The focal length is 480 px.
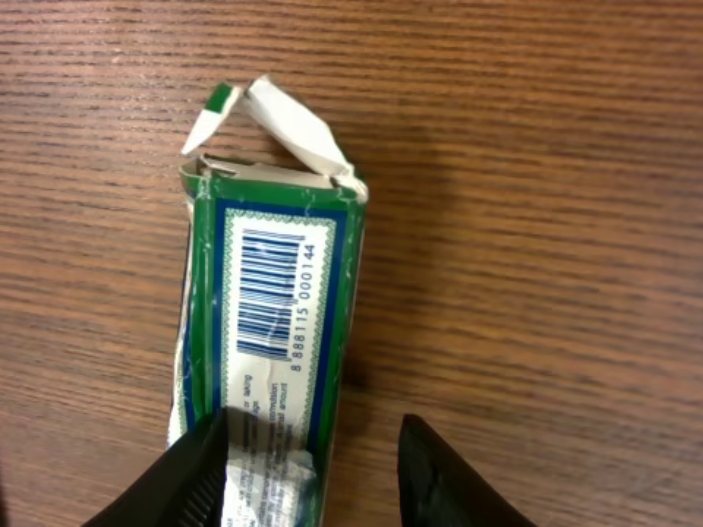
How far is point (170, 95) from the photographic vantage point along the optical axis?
0.105 metres

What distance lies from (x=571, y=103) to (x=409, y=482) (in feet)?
0.255

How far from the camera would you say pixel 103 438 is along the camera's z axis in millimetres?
124

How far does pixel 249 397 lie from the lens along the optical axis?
89 mm

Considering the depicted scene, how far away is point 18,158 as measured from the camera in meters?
0.113

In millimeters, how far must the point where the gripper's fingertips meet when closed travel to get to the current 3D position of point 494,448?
43

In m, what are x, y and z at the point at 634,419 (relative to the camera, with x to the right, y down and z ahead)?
(0.060, 0.033, 0.105)

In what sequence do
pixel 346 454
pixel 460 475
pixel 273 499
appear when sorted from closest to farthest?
1. pixel 460 475
2. pixel 273 499
3. pixel 346 454

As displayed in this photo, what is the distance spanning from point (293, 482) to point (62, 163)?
0.304ft

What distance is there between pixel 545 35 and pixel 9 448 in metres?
0.171

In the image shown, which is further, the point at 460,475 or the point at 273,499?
the point at 273,499

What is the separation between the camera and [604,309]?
10.1 cm

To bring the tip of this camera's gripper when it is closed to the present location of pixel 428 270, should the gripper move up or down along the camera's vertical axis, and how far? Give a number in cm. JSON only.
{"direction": "up", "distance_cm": 3.3}

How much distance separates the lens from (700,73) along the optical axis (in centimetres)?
9.2

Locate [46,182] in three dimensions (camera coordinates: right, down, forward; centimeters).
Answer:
(-7.7, -2.0, 11.3)

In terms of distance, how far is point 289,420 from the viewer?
90 millimetres

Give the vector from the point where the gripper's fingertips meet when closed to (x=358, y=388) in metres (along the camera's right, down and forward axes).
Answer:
(0.009, -0.005, 0.017)

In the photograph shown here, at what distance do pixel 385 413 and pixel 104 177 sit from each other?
8.8cm

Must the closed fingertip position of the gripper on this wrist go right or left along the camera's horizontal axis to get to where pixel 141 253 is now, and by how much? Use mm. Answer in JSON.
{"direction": "left", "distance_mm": 44}

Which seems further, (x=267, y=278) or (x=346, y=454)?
(x=346, y=454)

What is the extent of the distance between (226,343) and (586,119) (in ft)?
0.267

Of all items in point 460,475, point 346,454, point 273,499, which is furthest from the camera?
point 346,454

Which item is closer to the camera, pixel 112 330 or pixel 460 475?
pixel 460 475

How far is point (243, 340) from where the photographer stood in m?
0.086

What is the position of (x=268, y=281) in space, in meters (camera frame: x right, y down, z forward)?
(-0.015, 0.003, 0.083)

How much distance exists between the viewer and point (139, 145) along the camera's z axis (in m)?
0.108

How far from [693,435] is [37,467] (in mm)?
165
